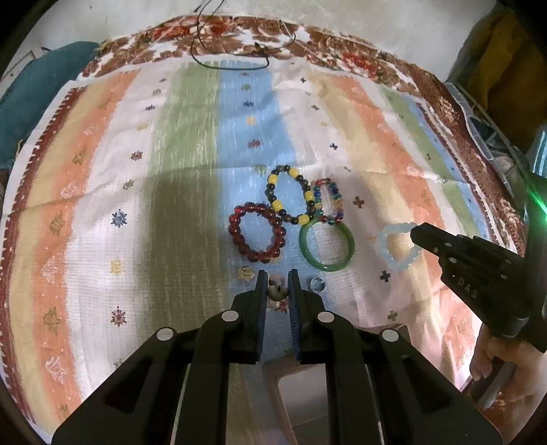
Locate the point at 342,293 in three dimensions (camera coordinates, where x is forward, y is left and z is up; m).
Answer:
(0.236, -0.079, -0.081)

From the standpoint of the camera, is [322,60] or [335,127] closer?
[335,127]

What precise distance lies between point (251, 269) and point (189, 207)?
0.106 m

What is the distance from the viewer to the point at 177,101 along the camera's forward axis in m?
0.314

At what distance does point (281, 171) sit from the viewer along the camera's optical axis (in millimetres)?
290

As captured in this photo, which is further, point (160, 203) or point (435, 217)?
point (435, 217)

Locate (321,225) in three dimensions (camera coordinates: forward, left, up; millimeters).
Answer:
(268, -57, 1)

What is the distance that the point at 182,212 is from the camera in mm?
236

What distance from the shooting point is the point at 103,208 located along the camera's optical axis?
206 millimetres

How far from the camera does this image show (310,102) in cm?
38.9

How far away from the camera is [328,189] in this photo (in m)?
0.293

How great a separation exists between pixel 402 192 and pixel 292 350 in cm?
31.8

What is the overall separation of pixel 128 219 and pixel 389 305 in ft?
1.156

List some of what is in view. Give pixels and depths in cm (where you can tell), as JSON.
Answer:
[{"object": "clear ring", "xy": [316, 283]}, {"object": "striped cloth", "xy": [171, 171], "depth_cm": 25.4}, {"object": "small gold bead", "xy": [247, 273], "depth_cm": 22.5}, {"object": "dark red bead bracelet", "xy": [258, 233]}, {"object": "small charm", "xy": [276, 291], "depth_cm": 12.0}, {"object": "green bangle", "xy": [327, 245]}]

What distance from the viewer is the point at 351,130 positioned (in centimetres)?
37.3

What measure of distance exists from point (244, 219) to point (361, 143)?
27.8 cm

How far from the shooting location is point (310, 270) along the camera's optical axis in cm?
24.2

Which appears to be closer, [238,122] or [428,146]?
[238,122]
